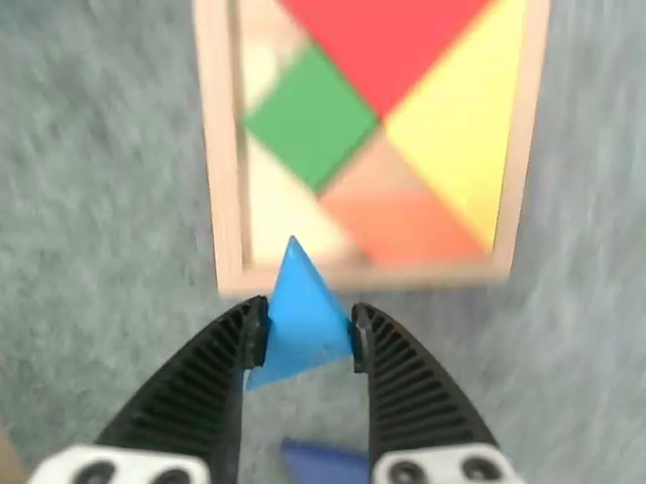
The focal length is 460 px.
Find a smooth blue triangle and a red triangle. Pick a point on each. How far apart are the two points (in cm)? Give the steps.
Smooth blue triangle: pixel (296, 297), depth ≈ 12.0 cm
Red triangle: pixel (393, 40), depth ≈ 15.6 cm
Offset in the image plane ≈ 8.8 cm
Depth offset = 15.6 − 12.0 = 3.6 cm
Straight-line distance = √(offset in the image plane² + depth offset²) = √(8.8² + 3.6²) = 9.5 cm
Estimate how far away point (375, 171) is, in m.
0.173
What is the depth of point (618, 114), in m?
0.195
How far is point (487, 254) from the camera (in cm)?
19.1
